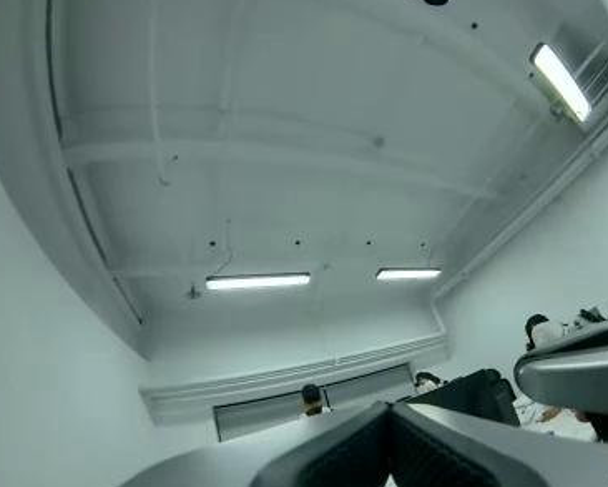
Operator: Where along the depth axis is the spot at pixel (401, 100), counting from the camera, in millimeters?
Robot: Maybe 2157 millimeters.
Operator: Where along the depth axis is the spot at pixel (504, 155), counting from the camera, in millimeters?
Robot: Maybe 2651 millimeters.
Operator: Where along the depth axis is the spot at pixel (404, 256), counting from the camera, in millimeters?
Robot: Maybe 3974 millimeters.
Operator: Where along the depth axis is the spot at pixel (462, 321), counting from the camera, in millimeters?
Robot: Maybe 3616 millimeters.
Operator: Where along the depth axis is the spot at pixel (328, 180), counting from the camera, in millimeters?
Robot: Maybe 2746 millimeters.
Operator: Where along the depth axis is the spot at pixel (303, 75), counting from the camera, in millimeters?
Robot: Maybe 1970 millimeters.
